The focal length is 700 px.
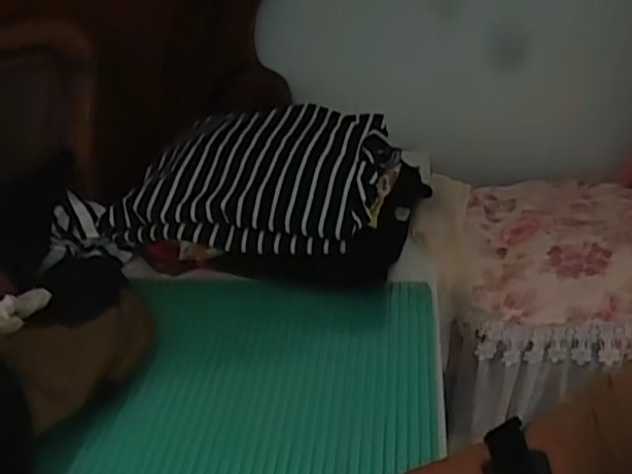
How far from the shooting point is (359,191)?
2.653ft

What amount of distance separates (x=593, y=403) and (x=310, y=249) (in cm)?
44.1

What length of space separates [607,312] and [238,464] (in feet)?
1.553

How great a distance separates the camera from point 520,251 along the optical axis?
2.901 ft

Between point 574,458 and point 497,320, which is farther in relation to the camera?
point 497,320

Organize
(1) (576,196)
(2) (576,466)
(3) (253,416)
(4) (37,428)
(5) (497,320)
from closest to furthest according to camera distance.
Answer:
(2) (576,466), (4) (37,428), (3) (253,416), (5) (497,320), (1) (576,196)

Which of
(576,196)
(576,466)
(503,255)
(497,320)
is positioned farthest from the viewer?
(576,196)

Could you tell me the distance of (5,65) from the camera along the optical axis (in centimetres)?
89.7

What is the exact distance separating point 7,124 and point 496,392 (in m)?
0.706

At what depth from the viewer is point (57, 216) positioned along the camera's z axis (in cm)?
88.8

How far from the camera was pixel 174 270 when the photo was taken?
34.36 inches

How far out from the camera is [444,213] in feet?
3.070

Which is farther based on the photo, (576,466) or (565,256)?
(565,256)

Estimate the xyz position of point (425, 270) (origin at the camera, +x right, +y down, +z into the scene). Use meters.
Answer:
(0.136, 0.042, 0.860)

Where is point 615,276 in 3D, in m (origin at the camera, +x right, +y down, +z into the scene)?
(0.359, 0.047, 0.835)

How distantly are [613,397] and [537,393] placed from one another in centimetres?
48.7

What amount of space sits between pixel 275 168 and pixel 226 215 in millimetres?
79

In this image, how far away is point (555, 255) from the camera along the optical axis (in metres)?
0.860

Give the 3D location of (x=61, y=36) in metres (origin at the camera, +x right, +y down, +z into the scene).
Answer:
(-0.343, -0.270, 0.938)

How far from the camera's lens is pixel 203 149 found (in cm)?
89.7

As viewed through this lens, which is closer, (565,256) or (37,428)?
(37,428)

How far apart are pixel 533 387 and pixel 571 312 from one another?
109 mm

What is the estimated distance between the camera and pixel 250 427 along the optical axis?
67.3cm
